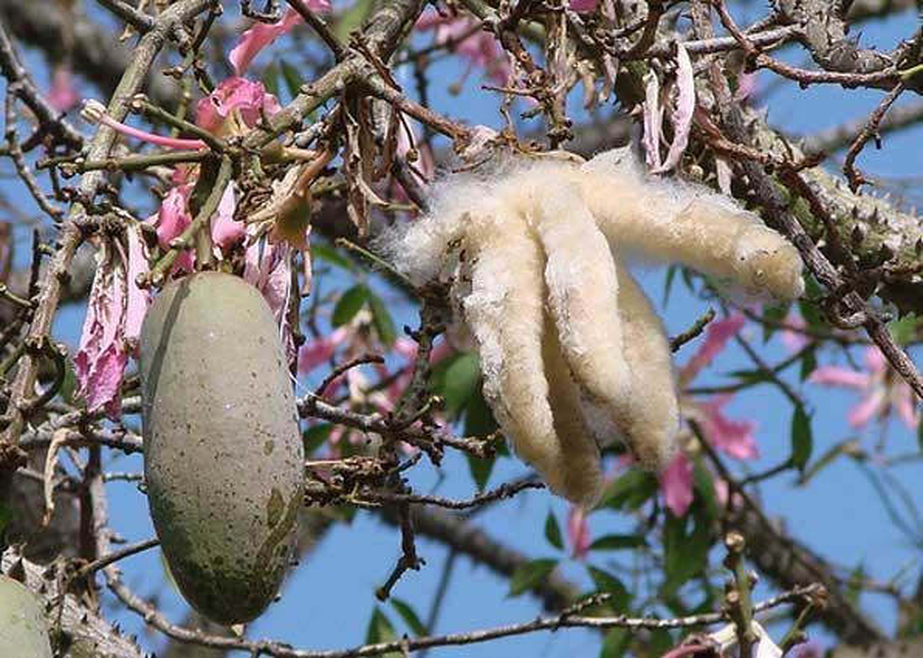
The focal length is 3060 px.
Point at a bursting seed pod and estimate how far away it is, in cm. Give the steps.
Position in the image: (581, 298)
Edges: (566, 158), (597, 496)
Size in the image = √((597 − 566)² + (496 − 158)²) = 339 px
Actual size ≈ 15.9 cm
Distance from the camera = focal length × actual size / size in the image = 3060 × 15.9 / 339 = 143.5 cm
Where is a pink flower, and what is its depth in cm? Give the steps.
Position in the image: (112, 324)
Edges: (93, 412), (129, 228)
Size in the image = √((129 − 93)² + (412 − 228)²) = 187 px
Actual size ≈ 9.2 cm
Distance from the camera = focal length × actual size / size in the image = 3060 × 9.2 / 187 = 150.5 cm
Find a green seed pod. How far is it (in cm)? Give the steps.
Position in the image: (220, 443)
Edges: (205, 273), (236, 623)
Size in the image = √((236 − 205)² + (623 − 273)²) = 351 px
Actual size ≈ 15.0 cm
Distance from the camera = focal length × actual size / size in the image = 3060 × 15.0 / 351 = 130.8 cm
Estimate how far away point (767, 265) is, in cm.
144.2
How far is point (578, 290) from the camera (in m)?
1.388
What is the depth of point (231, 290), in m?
1.365
